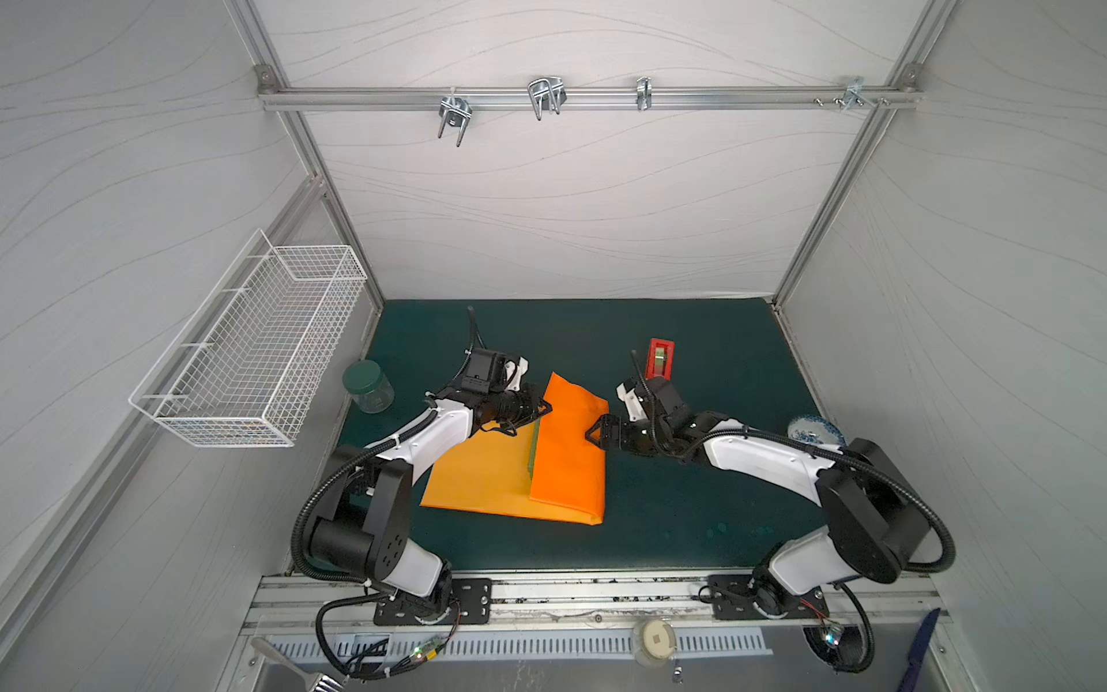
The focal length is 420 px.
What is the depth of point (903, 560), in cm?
44.0
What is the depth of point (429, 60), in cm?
79.9
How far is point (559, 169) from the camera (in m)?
0.957
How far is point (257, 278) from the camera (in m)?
0.734
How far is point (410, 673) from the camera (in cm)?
67.8
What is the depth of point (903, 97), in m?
0.807
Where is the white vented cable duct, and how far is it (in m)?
(320, 646), 0.677 m
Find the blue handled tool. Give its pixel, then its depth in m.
(922, 639), 0.720 m
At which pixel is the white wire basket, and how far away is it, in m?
(252, 362), 0.706 m
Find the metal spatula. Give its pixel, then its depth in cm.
(317, 681), 67.0 cm
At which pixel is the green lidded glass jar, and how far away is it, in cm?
(365, 381), 93.1 cm
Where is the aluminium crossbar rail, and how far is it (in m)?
(270, 98), 0.793 m
